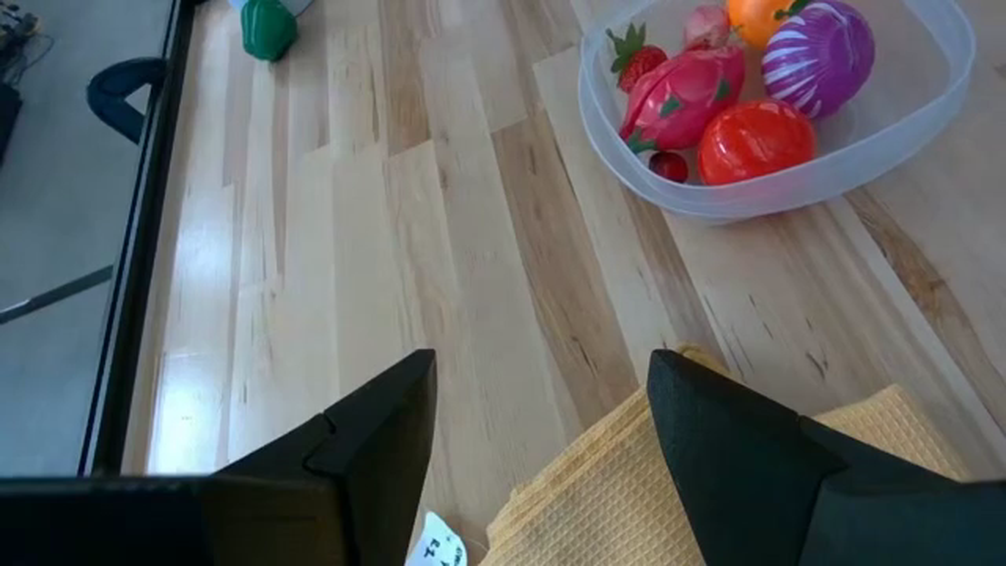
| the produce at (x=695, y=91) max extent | 3 inches |
